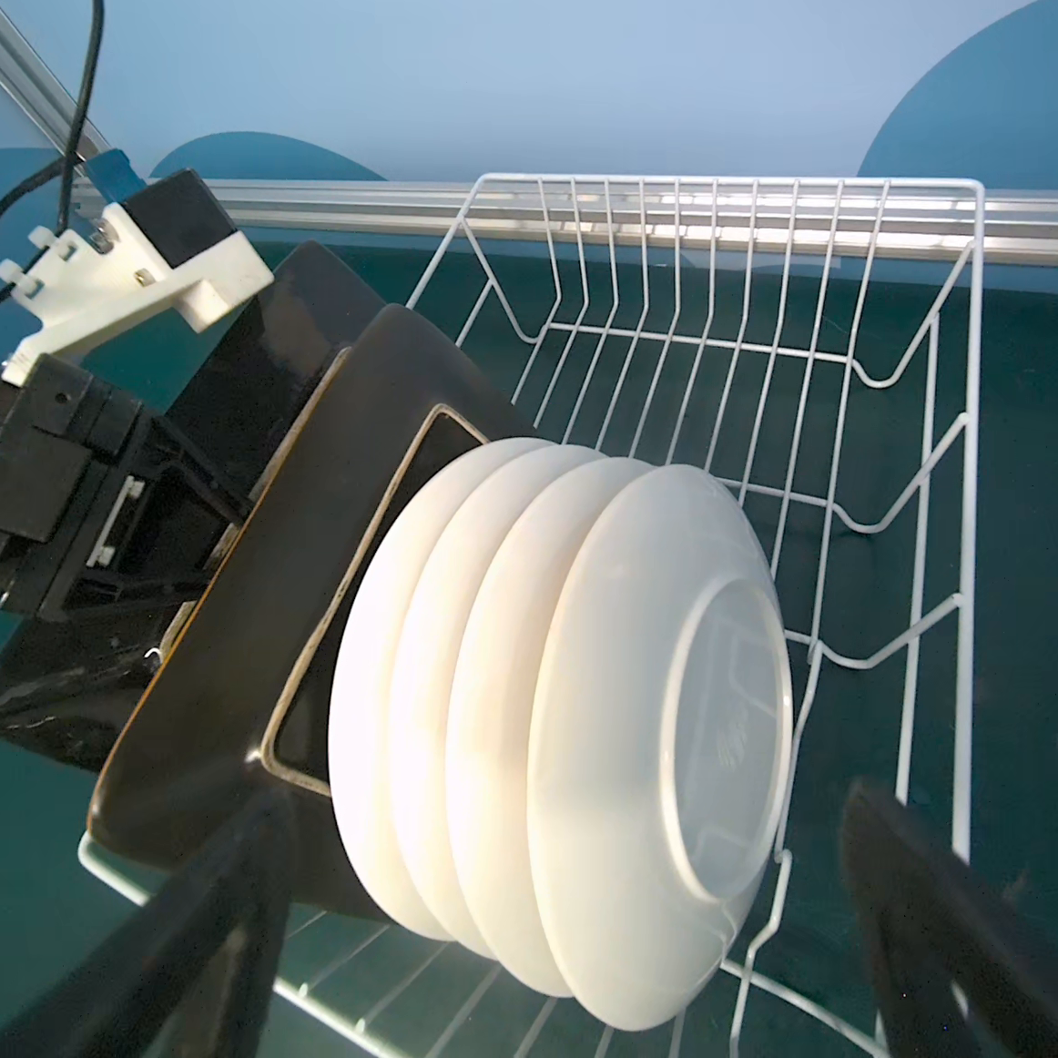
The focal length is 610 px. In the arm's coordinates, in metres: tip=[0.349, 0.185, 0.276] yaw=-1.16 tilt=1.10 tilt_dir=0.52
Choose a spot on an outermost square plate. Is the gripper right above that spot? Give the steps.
Outermost square plate: pixel (73, 714)
Spot straight below the gripper: (641, 892)
Error right in the image ≈ -0.180 m
Error up in the image ≈ 0.043 m
Image right, in the arm's axes = (cos(yaw), sin(yaw)) = (cos(-1.16), sin(-1.16)) = (0.399, -0.917)
Image up, in the arm's axes = (-sin(yaw), cos(yaw)) = (0.917, 0.399)
Move = error right × image right + error up × image up = -0.180 × (0.399, -0.917) + 0.043 × (0.917, 0.399) = (-0.032, 0.182) m
New position = tip + move = (0.349, 0.185) + (-0.032, 0.182) = (0.317, 0.367) m
Distance to move = √((-0.032)² + 0.182²) = 0.185 m
Lined up (within 0.02 m)? 0.185 ≥ 0.02, so no
